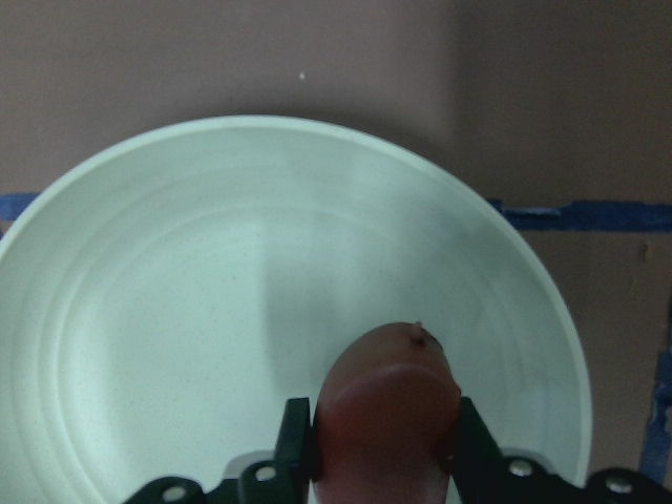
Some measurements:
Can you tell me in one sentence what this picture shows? A dark gripper holds a reddish-brown oval item over a round white dish on a brown surface marked with blue tape.
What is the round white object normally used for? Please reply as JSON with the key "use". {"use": "holding or serving food"}
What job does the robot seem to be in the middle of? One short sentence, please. It seems to be picking up a reddish-brown item from a dish or placing it there.
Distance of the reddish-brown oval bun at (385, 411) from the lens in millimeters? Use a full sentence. Relative to the camera, the reddish-brown oval bun at (385, 411) sits at a depth of 126 mm.
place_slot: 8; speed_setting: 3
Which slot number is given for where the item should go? Slot 8
